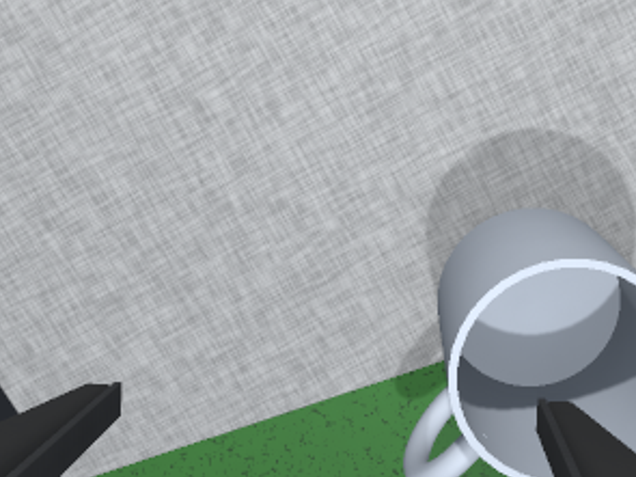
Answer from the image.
What is the depth value of the mug at (x=546, y=348)? Reply in plain English.
Answer:
The mug at (x=546, y=348) appears at a camera distance of 330 millimetres.
Checking: how far is the spot at pixel (x=333, y=311) from my camera right now? Reply in plain English.
Answer:
The z-distance from the camera to the spot at pixel (x=333, y=311) is 341 millimetres.
Distance from the mug at (x=546, y=348) to the spot at pixel (x=585, y=61)? Reply in plain English.
Answer:
The vector from the spot at pixel (x=585, y=61) to the mug at (x=546, y=348) has a length of 127 millimetres.
Find the depth of the spot at pixel (x=300, y=305). Reply in plain English.
Answer:
The camera sees the spot at pixel (x=300, y=305) at a depth of 341 millimetres.
Estimate how far the spot at pixel (x=1, y=294) lies from the spot at pixel (x=333, y=311) in the physical scene. Reply in plain English.
Answer:
Measured point to point, the spot at pixel (x=333, y=311) and the spot at pixel (x=1, y=294) are 143 millimetres apart.
Distance between the spot at pixel (x=300, y=305) and the spot at pixel (x=61, y=9) please
Reply in plain English.
Answer:
Measured in 3D, the distance from the spot at pixel (x=300, y=305) to the spot at pixel (x=61, y=9) is 159 millimetres.
What distance is the spot at pixel (x=585, y=61) from the camera at? Reply in plain English.
Answer:
In camera coordinates, the spot at pixel (x=585, y=61) has a depth of 301 millimetres.
